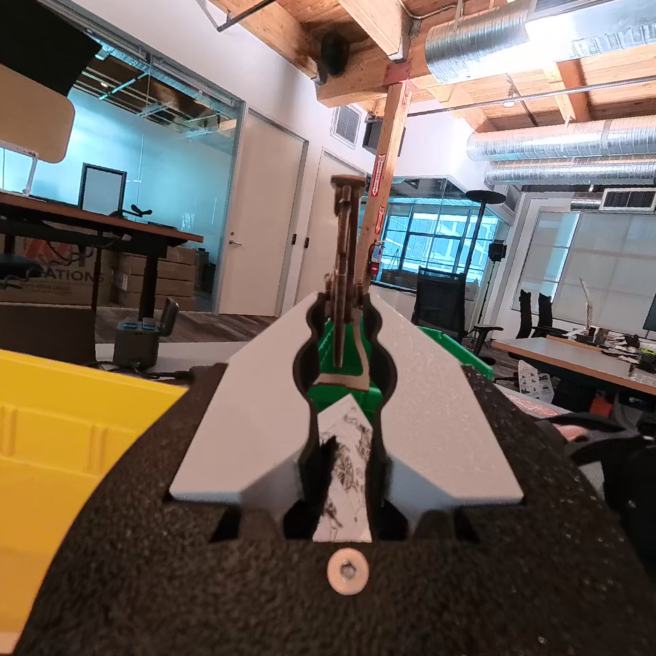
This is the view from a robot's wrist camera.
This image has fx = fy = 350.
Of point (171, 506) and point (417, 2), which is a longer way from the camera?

Point (417, 2).

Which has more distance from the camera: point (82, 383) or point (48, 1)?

Point (48, 1).

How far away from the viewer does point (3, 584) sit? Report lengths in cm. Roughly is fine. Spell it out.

Seventeen centimetres.

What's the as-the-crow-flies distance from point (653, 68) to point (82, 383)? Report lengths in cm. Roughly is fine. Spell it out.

Five hundred forty-one centimetres.

